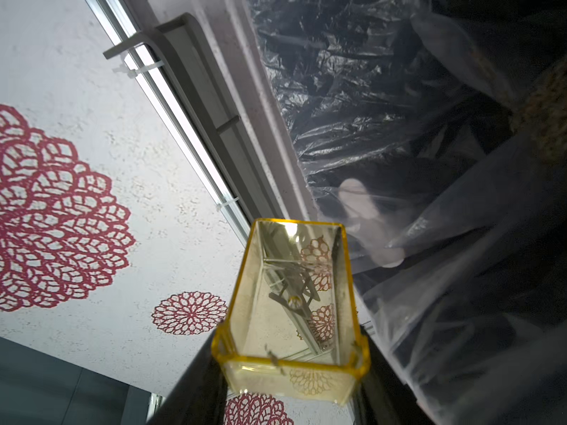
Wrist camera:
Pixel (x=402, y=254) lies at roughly 156 millimeters from the camera.
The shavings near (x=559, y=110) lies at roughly 98 millimeters from the camera.
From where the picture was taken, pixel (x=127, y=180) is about 368 millimeters away.
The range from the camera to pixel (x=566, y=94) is 97 millimeters.
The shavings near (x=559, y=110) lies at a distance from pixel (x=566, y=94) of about 6 millimeters.
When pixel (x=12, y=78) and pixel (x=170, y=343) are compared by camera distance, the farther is pixel (x=170, y=343).
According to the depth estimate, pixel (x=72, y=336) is 536 millimeters from the camera.
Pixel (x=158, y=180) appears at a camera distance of 378 millimeters.
